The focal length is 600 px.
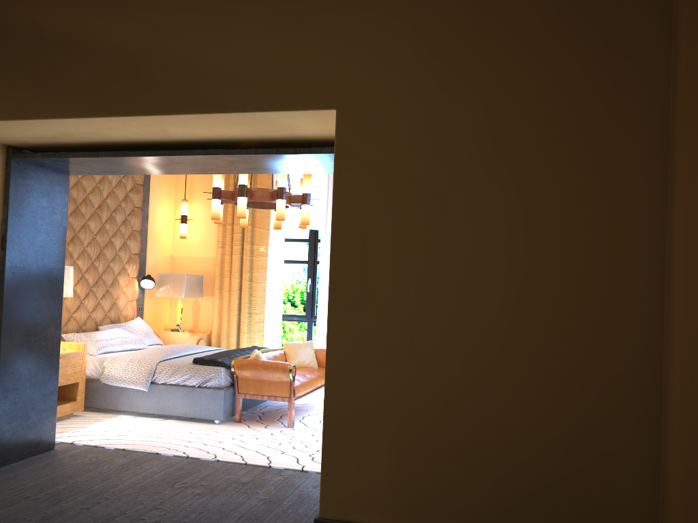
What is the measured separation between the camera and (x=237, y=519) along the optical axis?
3375 mm

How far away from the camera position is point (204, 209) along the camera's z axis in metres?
8.44

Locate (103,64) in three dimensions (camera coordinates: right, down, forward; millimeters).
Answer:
(-1349, -1157, 3328)

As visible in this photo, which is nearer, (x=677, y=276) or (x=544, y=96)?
(x=677, y=276)

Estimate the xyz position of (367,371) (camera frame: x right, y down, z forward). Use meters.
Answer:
(0.09, 0.47, 2.91)

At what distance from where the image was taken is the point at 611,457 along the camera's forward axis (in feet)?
8.64

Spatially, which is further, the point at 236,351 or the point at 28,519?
the point at 236,351

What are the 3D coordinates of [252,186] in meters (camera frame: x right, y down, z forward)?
(-1.29, -1.18, 8.07)

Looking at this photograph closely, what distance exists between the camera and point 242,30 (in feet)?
10.3

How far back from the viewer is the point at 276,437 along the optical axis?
17.2 feet

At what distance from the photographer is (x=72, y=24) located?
11.1 ft

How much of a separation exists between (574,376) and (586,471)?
0.42m

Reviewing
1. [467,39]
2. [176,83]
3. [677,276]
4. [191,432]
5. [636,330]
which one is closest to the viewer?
[677,276]

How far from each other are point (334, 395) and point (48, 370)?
2701 mm

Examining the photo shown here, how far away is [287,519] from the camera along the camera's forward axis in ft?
11.2

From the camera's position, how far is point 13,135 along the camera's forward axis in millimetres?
3816

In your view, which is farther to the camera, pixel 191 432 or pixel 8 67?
pixel 191 432

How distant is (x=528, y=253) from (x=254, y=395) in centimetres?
363

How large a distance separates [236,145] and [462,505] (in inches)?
98.1

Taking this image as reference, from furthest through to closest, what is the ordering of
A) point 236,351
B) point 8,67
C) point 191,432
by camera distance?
1. point 236,351
2. point 191,432
3. point 8,67

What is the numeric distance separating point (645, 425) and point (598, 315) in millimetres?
509

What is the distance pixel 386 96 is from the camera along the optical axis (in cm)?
294

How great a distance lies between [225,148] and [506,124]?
1.93 m
